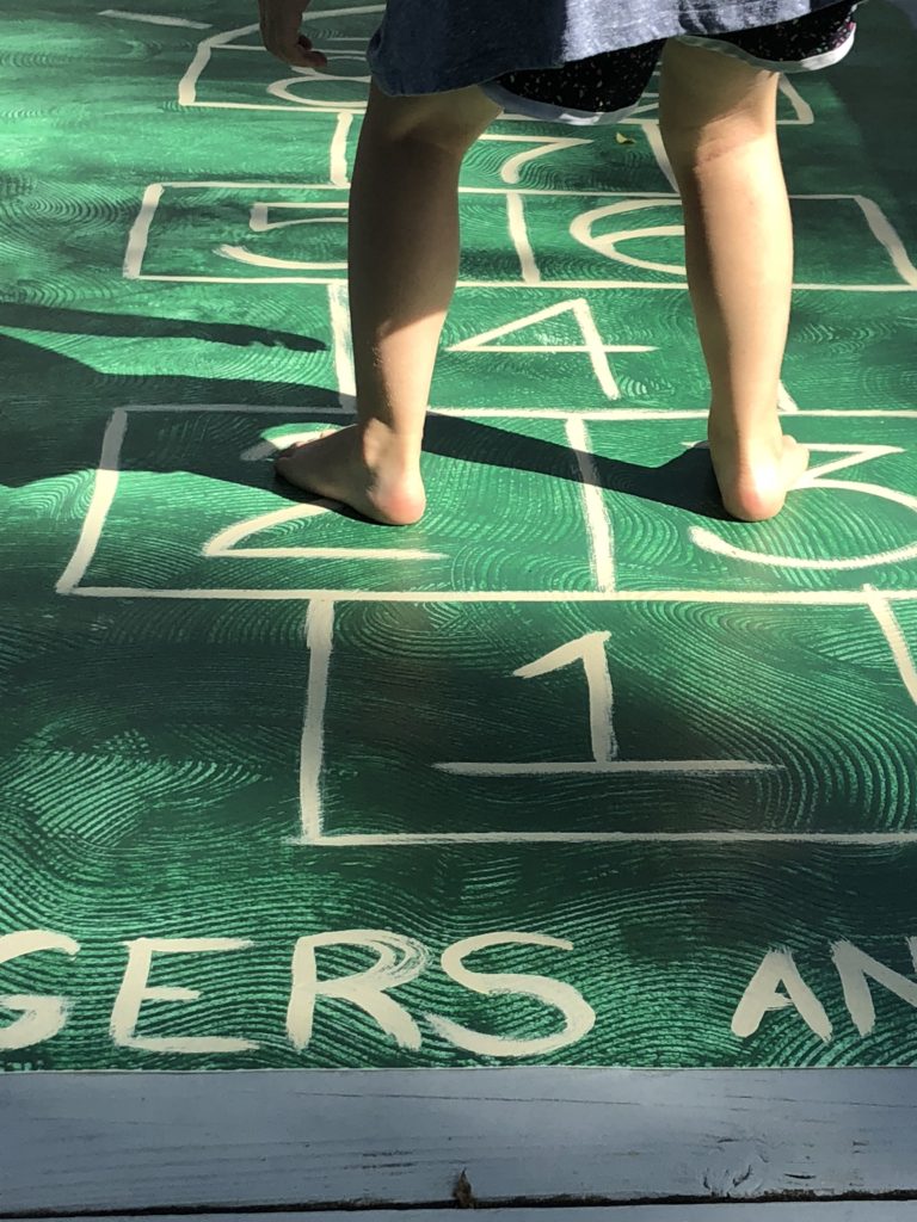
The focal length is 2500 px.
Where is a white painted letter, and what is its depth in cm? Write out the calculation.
Pixel: (514, 985)
Edge pixels: (443, 969), (594, 1025)
Apparent size = √((594 − 443)² + (1025 − 969)²) = 161 px
True size ≈ 10.7 cm
Distance from the camera = focal length × true size ÷ apparent size = 2500 × 10.7 ÷ 161 = 166.1 cm
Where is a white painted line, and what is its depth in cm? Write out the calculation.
Pixel: (607, 767)
Edge pixels: (436, 767), (777, 767)
Apparent size = 777 − 436 = 341 px
True size ≈ 25.6 cm
Distance from the camera = focal length × true size ÷ apparent size = 2500 × 25.6 ÷ 341 = 187.7 cm
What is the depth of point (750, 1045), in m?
1.63
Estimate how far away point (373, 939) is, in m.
1.71
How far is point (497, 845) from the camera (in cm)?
178.9
